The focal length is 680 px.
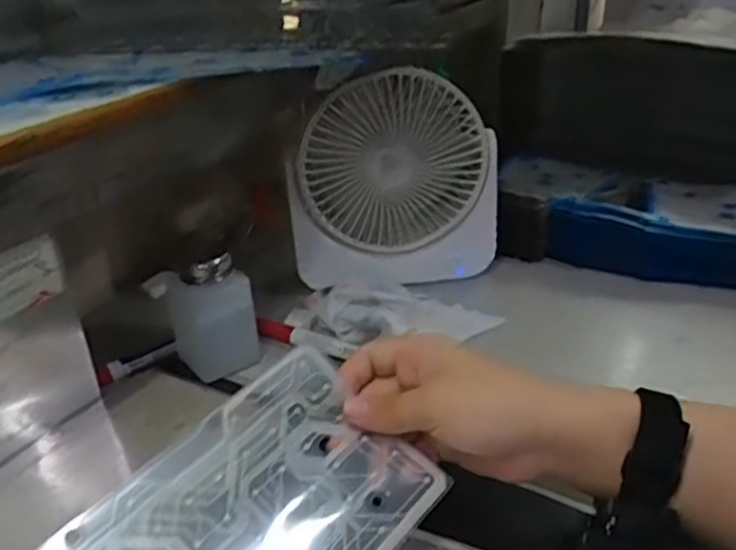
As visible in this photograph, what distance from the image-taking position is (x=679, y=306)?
61.6 centimetres

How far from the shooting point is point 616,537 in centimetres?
35.4

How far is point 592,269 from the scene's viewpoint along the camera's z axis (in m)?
0.672

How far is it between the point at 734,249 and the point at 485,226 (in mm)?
234

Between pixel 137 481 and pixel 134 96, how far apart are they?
19.2 cm

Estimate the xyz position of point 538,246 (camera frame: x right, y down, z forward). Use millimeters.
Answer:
(175, -30, 693)

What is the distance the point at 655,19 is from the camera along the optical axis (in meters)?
2.359

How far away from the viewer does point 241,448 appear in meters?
0.373

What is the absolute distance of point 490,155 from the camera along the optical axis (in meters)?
0.613

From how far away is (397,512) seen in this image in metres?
0.367

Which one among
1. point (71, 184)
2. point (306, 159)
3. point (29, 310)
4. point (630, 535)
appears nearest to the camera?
point (71, 184)

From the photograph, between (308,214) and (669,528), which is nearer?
(669,528)

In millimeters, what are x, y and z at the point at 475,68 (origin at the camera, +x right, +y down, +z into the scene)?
(121, -232, 765)

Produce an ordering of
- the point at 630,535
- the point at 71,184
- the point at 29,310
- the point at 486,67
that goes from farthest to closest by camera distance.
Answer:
the point at 486,67
the point at 29,310
the point at 630,535
the point at 71,184

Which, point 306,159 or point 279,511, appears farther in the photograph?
point 306,159

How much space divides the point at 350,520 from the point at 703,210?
51.1 centimetres

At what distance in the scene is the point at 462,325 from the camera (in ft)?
2.019

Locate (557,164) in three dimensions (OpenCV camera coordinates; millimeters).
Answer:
(219, -127, 782)

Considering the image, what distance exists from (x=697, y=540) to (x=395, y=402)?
0.562 ft

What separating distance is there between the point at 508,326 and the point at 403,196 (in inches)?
5.99

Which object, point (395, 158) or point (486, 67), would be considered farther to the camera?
point (486, 67)

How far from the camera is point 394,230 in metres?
0.637

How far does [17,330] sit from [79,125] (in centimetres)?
17.1
